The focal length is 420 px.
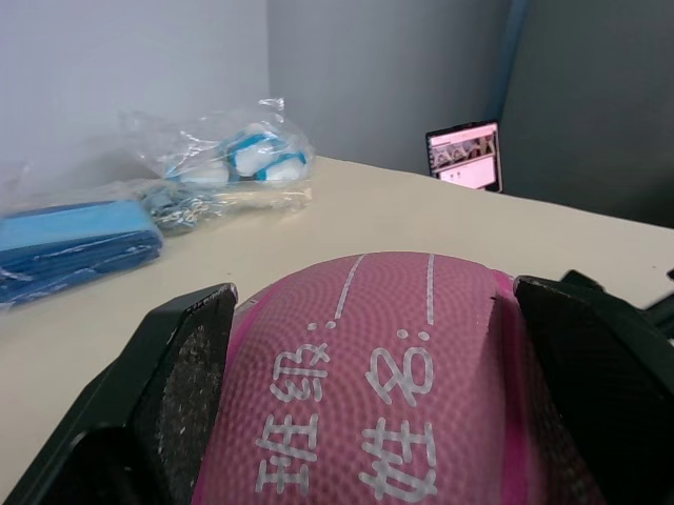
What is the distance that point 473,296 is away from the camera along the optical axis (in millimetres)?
96

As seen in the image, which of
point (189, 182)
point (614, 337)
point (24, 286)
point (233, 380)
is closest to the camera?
point (614, 337)

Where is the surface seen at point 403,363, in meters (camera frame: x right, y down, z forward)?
(0.013, 0.021, 0.077)

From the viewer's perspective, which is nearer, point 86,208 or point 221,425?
point 221,425

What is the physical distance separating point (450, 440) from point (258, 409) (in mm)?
35

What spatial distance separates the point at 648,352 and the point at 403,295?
1.78 inches

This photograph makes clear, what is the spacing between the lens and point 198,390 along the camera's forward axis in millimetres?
76

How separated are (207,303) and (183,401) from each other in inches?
0.85

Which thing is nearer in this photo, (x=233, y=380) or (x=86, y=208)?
(x=233, y=380)

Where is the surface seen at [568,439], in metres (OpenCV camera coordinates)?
(0.042, 0.034, 0.073)

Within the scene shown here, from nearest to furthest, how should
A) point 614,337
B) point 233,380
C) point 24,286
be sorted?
point 614,337 < point 233,380 < point 24,286

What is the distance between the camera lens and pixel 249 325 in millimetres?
101

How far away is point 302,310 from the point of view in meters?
0.094

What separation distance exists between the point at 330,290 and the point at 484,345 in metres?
0.036

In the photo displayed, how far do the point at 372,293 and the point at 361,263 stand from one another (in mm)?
19

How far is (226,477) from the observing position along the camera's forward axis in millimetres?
73

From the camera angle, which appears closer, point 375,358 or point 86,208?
point 375,358

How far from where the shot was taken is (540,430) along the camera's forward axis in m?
0.076

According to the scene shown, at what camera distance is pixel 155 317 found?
7.4 cm

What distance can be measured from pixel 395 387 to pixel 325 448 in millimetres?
16

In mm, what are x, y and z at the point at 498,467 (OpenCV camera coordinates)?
(28, 37, 69)

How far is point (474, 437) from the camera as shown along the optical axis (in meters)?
0.069

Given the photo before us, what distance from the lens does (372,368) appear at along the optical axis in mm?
76
